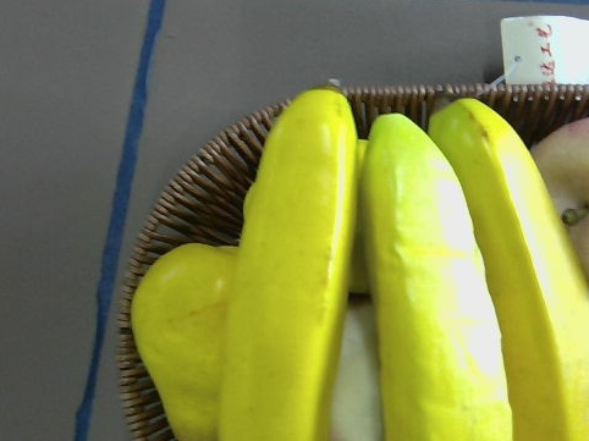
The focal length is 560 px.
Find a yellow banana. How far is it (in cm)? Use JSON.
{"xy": [289, 287], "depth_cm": 19.1}
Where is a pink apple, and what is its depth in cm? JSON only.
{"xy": [587, 159], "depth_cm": 21.7}
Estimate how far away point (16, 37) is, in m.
0.35
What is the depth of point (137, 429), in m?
0.26
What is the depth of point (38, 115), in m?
0.34
